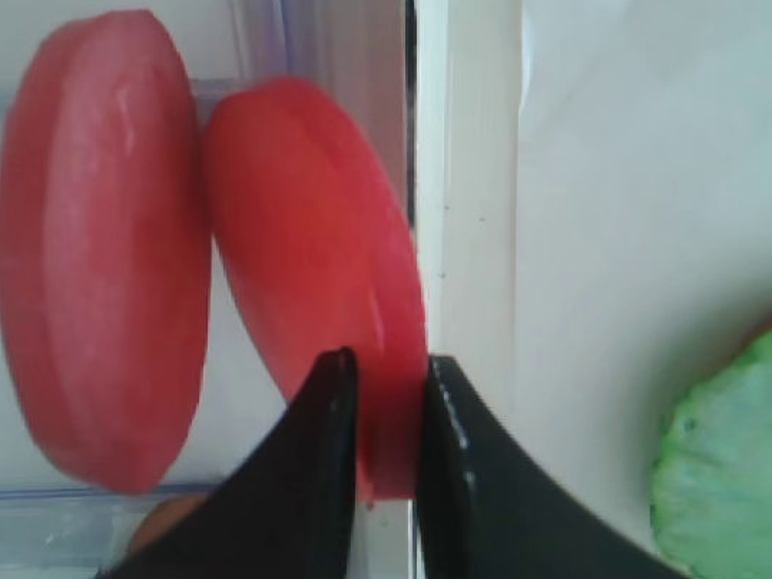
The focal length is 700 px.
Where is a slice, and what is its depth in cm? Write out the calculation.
Pixel: (100, 231)
Opposite edges: (100, 16), (100, 485)
Size in the image = 485 − 16 = 469 px
Real size ≈ 6.8 cm
Depth = focal length × real size / size in the image = 700 × 6.8 / 469 = 10.1 cm
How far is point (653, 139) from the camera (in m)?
0.166
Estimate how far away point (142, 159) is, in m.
0.114
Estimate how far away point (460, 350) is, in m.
0.196
